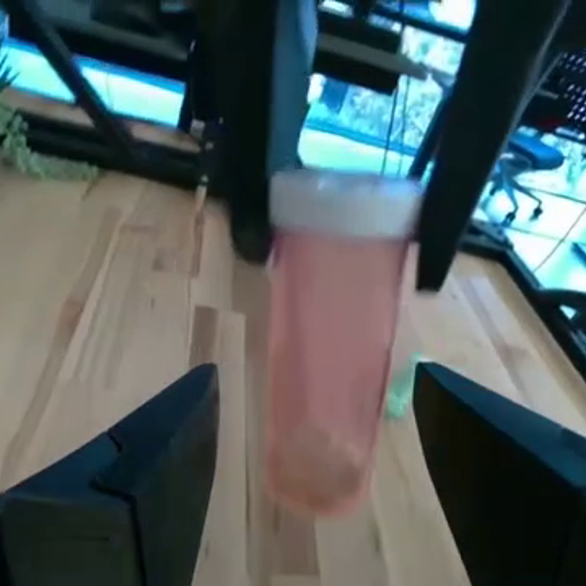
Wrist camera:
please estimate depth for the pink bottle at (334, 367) Approx. 9.5 cm.
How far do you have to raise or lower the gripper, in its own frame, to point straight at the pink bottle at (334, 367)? Up: 1.0 cm.
